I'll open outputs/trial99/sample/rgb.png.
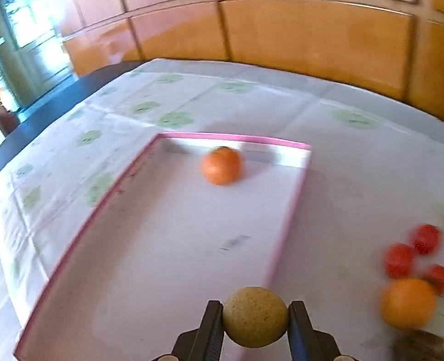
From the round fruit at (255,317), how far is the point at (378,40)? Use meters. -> 0.430
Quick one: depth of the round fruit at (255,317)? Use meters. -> 0.098
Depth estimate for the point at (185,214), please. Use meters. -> 0.271
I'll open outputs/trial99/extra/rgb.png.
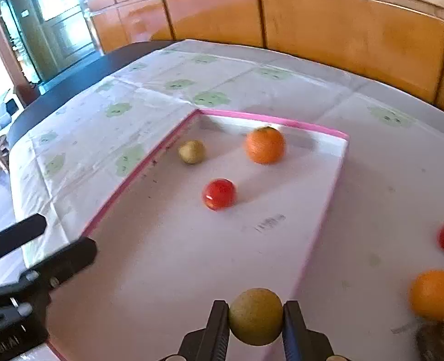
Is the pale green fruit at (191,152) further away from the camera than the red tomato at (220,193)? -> Yes
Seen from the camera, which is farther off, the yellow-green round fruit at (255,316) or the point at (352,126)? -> point at (352,126)
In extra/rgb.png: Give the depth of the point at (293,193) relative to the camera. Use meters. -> 0.253
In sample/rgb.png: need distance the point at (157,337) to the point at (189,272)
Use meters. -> 0.061
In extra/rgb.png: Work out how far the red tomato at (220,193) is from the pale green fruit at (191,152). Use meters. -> 0.072
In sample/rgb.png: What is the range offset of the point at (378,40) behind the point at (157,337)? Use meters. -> 0.159
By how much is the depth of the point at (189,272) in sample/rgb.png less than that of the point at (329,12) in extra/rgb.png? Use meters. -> 0.188
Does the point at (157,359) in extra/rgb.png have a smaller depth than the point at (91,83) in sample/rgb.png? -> Yes
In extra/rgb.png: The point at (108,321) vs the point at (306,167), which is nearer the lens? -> point at (108,321)
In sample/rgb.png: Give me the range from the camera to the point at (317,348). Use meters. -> 0.075
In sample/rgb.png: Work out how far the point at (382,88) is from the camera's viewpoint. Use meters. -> 0.391
